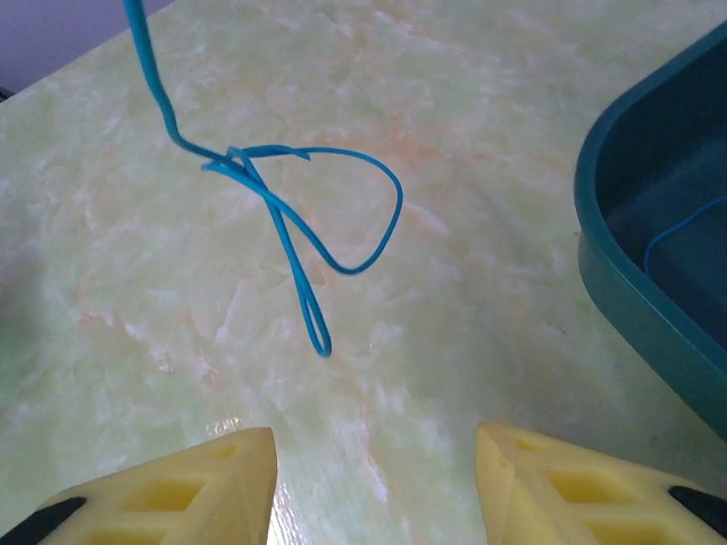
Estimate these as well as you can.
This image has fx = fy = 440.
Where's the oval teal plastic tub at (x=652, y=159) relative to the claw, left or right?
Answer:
Confirmed: right.
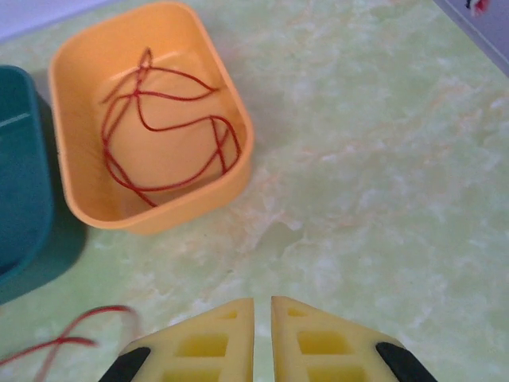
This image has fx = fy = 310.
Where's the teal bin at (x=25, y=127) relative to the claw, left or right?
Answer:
Confirmed: left.
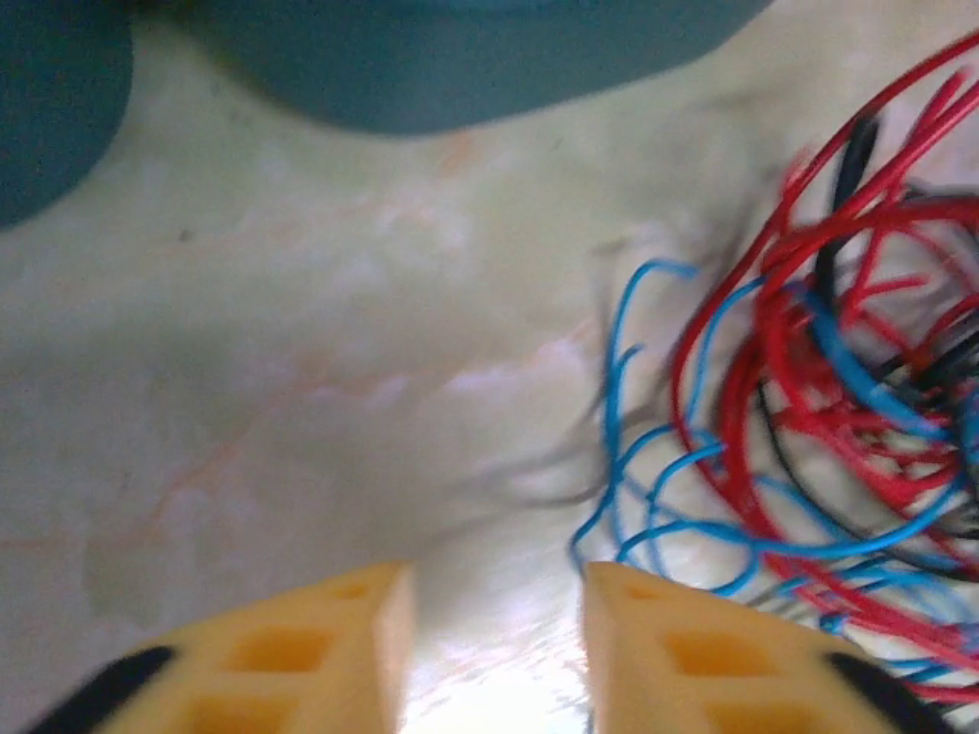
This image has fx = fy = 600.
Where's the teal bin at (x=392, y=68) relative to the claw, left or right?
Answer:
Confirmed: left.
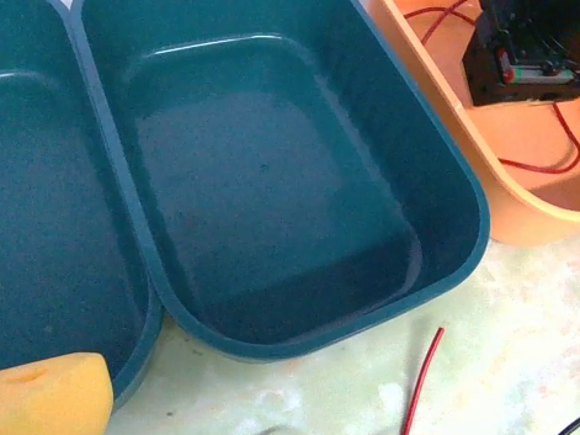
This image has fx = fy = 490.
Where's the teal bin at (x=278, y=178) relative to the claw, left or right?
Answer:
Confirmed: left.
